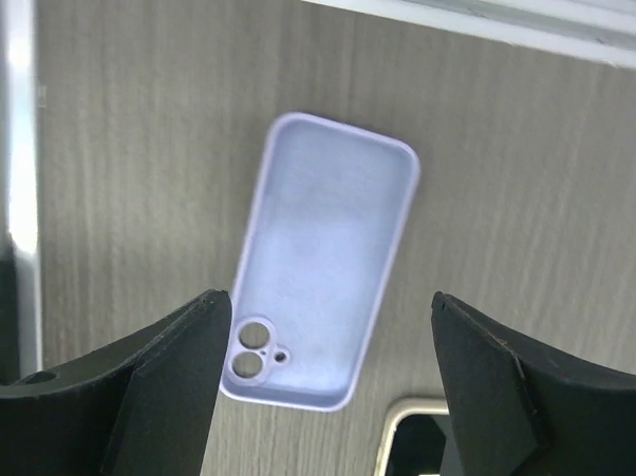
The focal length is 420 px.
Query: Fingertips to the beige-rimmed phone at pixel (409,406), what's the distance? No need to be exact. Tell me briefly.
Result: The beige-rimmed phone at pixel (409,406) sits 12 centimeters from the gripper's fingertips.
